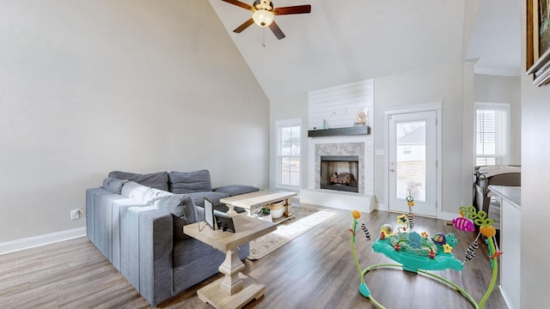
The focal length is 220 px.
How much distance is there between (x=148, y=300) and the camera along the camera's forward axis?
1.75 metres

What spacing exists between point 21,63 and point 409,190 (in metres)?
6.32

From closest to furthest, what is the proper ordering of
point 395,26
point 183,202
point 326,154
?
point 183,202 < point 395,26 < point 326,154

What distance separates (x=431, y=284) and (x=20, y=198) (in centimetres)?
478

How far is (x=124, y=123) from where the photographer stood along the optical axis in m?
3.62

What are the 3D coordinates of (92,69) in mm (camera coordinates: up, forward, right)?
(1271, 3312, -2741)

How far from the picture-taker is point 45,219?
116 inches

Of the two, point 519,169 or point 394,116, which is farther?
point 394,116

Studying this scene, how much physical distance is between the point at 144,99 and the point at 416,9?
4.69 m

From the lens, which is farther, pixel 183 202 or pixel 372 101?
pixel 372 101

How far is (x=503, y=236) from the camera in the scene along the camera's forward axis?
1.90m

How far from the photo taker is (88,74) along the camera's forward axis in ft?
10.8

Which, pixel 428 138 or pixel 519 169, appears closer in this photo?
pixel 519 169

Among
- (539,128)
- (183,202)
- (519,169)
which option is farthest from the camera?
(519,169)

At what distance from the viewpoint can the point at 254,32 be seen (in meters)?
4.92

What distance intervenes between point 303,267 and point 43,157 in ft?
11.8

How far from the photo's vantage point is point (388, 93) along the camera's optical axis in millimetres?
4586

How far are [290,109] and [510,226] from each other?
5.00 metres

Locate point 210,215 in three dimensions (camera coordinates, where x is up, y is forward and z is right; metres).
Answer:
(-0.47, 1.69, -0.50)

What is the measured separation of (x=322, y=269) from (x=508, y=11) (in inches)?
139

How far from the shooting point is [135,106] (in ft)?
12.3

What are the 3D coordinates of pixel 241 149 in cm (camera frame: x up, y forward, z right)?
(12, 565, -85)

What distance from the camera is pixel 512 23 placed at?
107 inches
